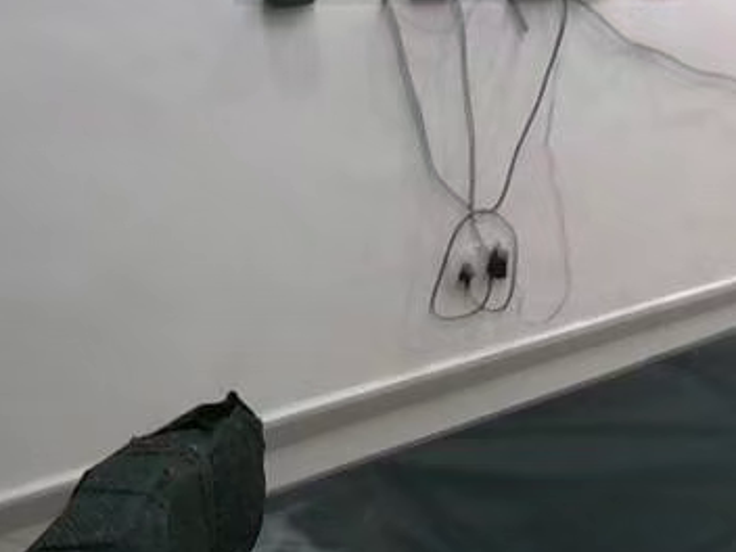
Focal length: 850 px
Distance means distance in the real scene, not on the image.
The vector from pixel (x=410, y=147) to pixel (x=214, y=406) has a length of 1.50 m.
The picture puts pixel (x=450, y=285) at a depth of 1.72 m.
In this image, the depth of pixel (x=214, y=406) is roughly 0.11 m.
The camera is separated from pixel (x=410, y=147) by 1.58 m.
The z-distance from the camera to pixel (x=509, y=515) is 0.36 m.
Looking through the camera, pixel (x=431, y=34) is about 1.52 m away.
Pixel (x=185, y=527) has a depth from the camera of 0.08 m.
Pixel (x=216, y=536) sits 0.09 m from the camera.
